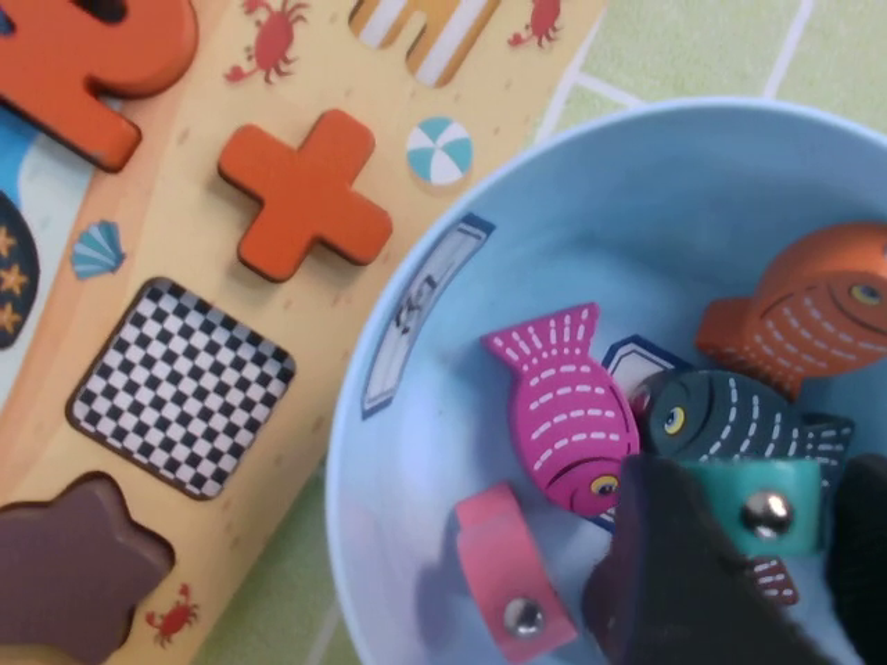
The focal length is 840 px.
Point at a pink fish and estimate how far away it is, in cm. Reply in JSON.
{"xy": [561, 408], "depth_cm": 15.4}
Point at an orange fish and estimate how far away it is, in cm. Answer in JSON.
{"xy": [818, 311], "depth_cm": 14.0}
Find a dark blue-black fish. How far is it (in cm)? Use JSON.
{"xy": [728, 417], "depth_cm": 15.2}
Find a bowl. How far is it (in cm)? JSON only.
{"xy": [416, 457], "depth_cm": 16.1}
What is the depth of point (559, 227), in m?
0.148
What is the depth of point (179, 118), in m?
0.167
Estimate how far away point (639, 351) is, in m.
0.164
